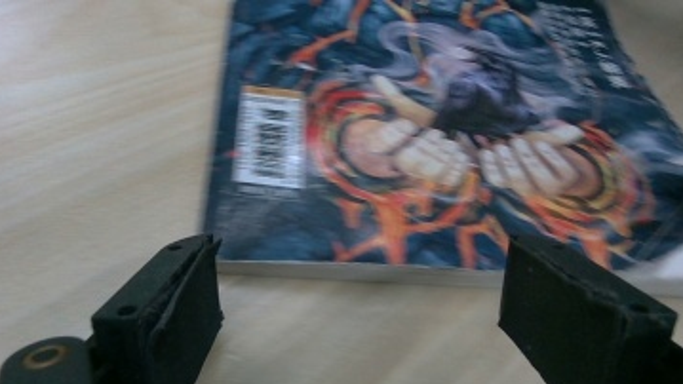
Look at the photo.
The white barcode label at (x=269, y=137) measures 2.1 centimetres across.
Relative to the camera, the white barcode label at (x=269, y=137) sits at a depth of 13.0 centimetres.
